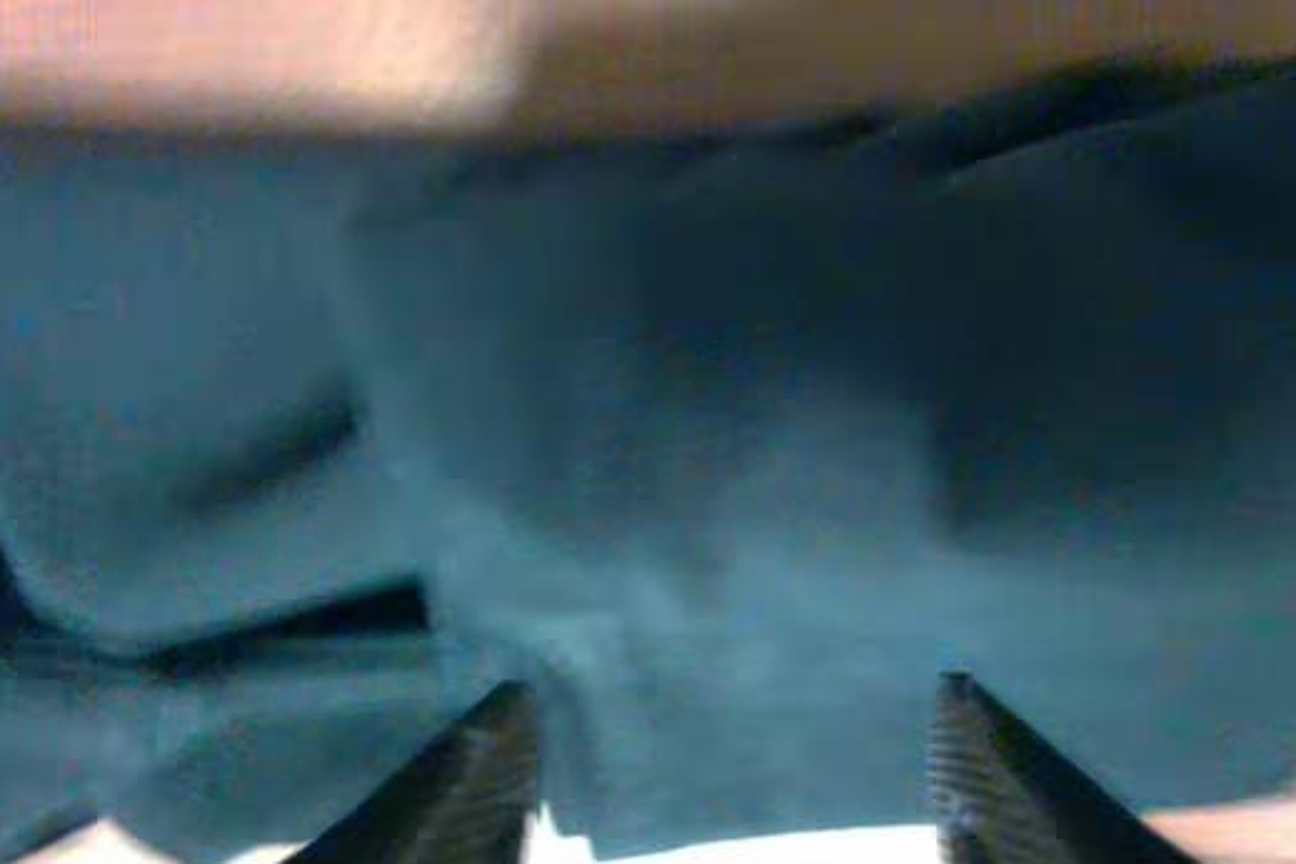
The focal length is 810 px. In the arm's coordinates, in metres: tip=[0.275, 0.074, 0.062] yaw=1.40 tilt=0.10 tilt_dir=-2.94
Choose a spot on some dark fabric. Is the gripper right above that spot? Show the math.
Dark fabric: pixel (805, 413)
Spot straight below the gripper: (740, 544)
Offset right in the image ≈ 0.010 m
Offset up in the image ≈ 0.023 m
Image right, in the arm's axes = (cos(yaw), sin(yaw)) = (cos(1.40), sin(1.40)) = (0.170, 0.985)
Image up, in the arm's axes = (-sin(yaw), cos(yaw)) = (-0.985, 0.170)
Move = offset right * image right + offset up * image up = 0.010 * (0.170, 0.985) + 0.023 * (-0.985, 0.170) = (-0.021, 0.014) m
New position = tip + move = (0.275, 0.074) + (-0.021, 0.014) = (0.254, 0.088) m
Length of the move = sqrt((-0.021)^2 + 0.014^2) = 0.025 m
Lined up (within 0.02 m)? 0.025 >= 0.02, so no
